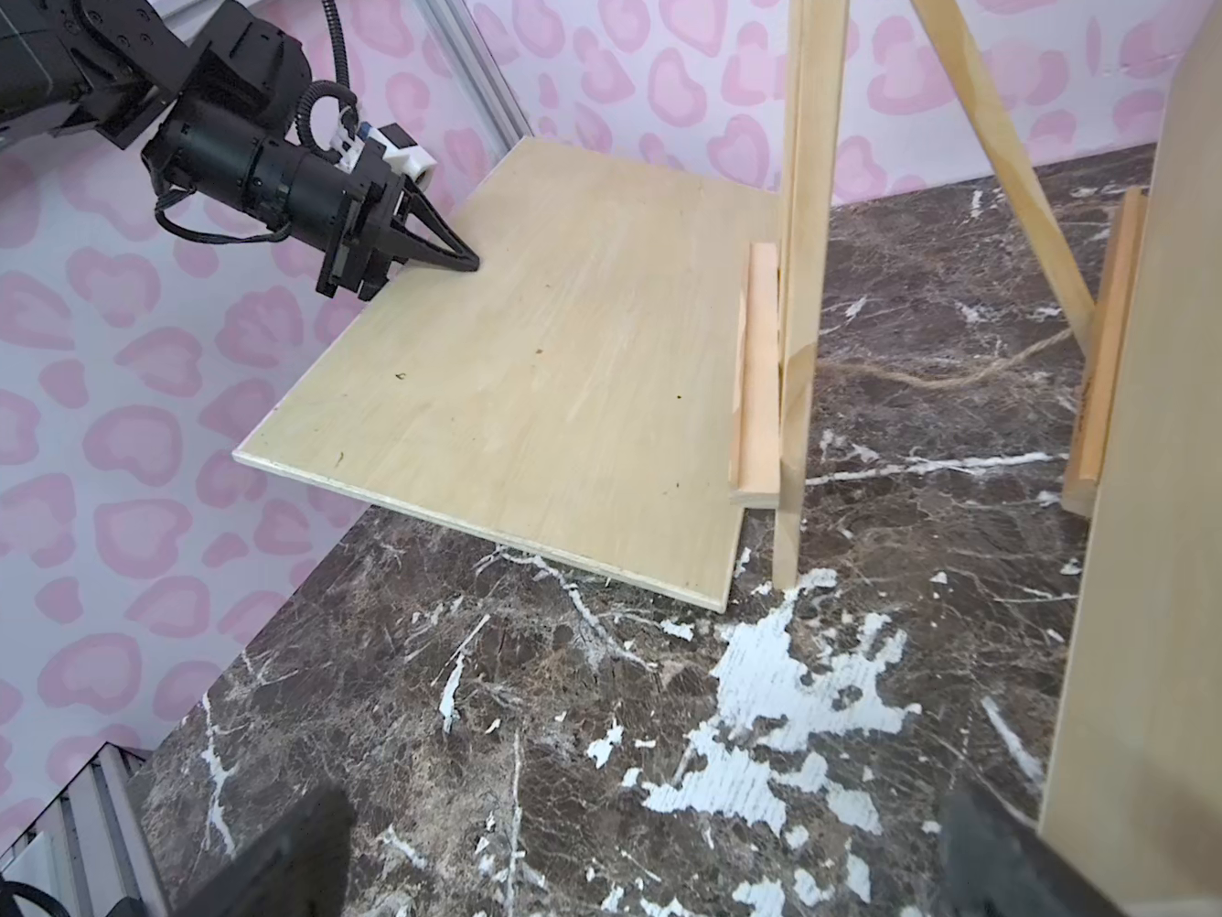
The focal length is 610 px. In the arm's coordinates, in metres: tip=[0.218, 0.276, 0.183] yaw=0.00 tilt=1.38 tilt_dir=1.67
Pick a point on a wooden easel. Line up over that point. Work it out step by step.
Wooden easel: at (801, 284)
Where the gripper would land: below the image
Error right in the image: about 0.054 m
Error up in the image: about 0.179 m
Image right, in the arm's axes = (cos(yaw), sin(yaw)) = (cos(0.00), sin(0.00)) = (1.000, 0.000)
Image up, in the arm's axes = (-sin(yaw), cos(yaw)) = (0.000, 1.000)
Move = error right * image right + error up * image up = 0.054 * (1.000, 0.000) + 0.179 * (0.000, 1.000) = (0.054, 0.179) m
Goal = tip + move = (0.218, 0.276) + (0.054, 0.179) = (0.272, 0.455) m
Distance to move = sqrt(0.054^2 + 0.179^2) = 0.187 m
Lined up to begin with (within 0.02 m)? 0.187 >= 0.02, so no
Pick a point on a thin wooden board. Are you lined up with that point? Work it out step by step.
Thin wooden board: at (514, 402)
Where the gripper would land: below the image
Error right in the image: about -0.135 m
Error up in the image: about 0.300 m
Image right, in the arm's axes = (cos(yaw), sin(yaw)) = (cos(0.00), sin(0.00)) = (1.000, 0.000)
Image up, in the arm's axes = (-sin(yaw), cos(yaw)) = (0.000, 1.000)
Move = error right * image right + error up * image up = -0.135 * (1.000, 0.000) + 0.300 * (0.000, 1.000) = (-0.135, 0.300) m
Goal = tip + move = (0.218, 0.276) + (-0.135, 0.300) = (0.083, 0.576) m
Distance to move = sqrt((-0.135)^2 + 0.300^2) = 0.329 m
Lined up (within 0.02 m)? 0.329 >= 0.02, so no
